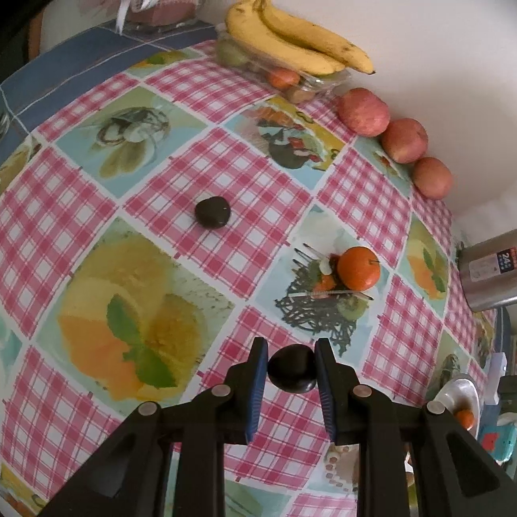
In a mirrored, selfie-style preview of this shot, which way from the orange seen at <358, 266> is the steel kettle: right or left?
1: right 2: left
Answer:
2
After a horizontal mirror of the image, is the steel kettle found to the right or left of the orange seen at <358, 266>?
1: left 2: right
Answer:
1
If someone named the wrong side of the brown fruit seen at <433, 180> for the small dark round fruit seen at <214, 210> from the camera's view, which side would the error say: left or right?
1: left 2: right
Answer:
2
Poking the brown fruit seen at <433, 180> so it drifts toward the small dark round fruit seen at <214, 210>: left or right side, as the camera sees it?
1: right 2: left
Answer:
1
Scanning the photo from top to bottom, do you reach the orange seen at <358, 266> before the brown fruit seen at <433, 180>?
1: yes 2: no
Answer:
2
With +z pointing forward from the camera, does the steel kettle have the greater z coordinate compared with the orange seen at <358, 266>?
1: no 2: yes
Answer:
2
